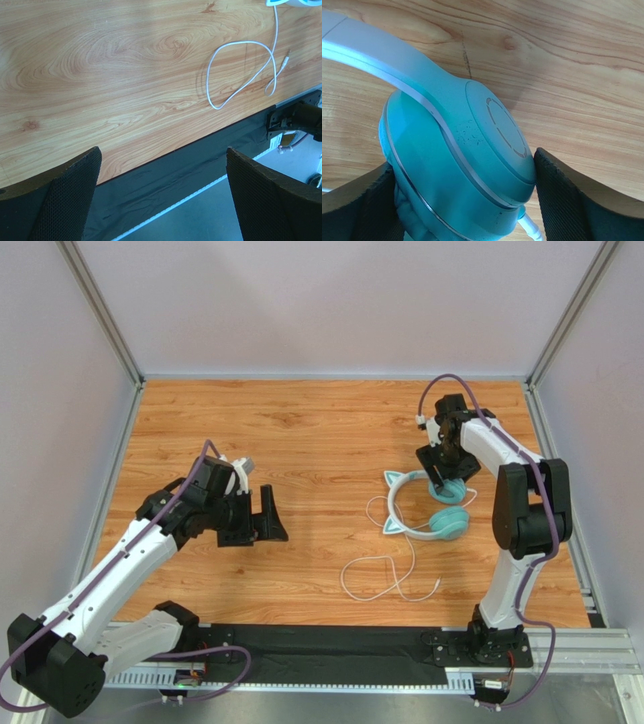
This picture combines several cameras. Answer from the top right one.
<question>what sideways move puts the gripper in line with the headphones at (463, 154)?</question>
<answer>Left: 0.4 cm.</answer>
